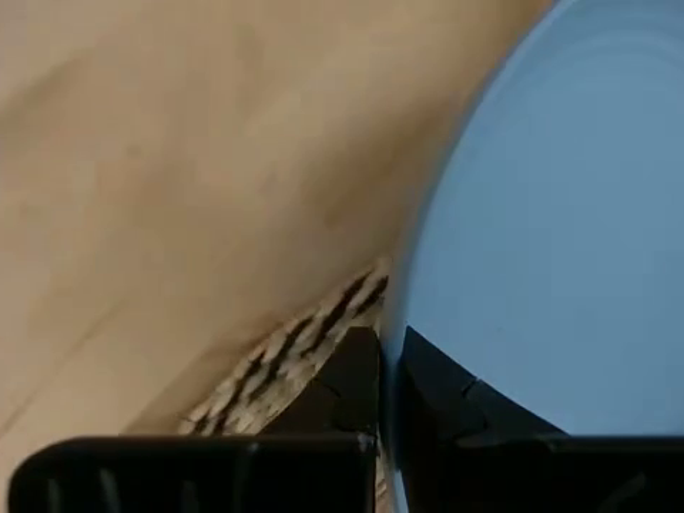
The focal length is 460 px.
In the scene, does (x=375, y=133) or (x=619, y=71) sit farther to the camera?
(x=375, y=133)

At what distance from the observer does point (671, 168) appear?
0.455 ft

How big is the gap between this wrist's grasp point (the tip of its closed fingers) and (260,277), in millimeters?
52

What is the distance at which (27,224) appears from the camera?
121 millimetres

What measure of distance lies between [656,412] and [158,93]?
0.190 m

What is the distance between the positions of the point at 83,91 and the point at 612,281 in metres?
0.161

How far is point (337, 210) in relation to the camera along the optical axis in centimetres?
15.1

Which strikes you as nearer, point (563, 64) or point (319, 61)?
point (563, 64)

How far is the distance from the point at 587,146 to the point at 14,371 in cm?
16.7

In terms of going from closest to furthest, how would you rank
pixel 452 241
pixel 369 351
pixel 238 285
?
pixel 369 351
pixel 452 241
pixel 238 285

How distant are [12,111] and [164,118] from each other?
0.037m

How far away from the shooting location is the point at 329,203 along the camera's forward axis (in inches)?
5.92

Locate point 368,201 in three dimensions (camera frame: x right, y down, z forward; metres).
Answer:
(0.009, -0.018, 0.155)

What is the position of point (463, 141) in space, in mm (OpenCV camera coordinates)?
(27, -25, 102)

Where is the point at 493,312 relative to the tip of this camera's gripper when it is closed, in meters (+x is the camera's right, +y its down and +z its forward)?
(0.030, -0.004, 0.015)

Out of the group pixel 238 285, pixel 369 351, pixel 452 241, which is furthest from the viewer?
pixel 238 285

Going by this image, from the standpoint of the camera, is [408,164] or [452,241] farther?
[408,164]

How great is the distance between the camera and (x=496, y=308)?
0.407ft

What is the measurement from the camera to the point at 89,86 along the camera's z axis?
0.123 metres

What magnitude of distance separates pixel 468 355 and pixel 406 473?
0.145ft

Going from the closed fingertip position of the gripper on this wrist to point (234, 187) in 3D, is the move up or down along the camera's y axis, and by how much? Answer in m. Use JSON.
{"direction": "up", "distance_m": 0.040}

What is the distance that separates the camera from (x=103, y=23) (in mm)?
123

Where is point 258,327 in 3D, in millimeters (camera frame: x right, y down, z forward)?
(-26, 22, 146)

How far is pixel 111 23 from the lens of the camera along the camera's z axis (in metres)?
0.124

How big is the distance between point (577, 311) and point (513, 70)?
0.074 metres

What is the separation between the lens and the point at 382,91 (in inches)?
6.03

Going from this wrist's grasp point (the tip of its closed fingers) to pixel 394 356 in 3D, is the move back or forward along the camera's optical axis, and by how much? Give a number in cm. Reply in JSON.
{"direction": "back", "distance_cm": 2.1}
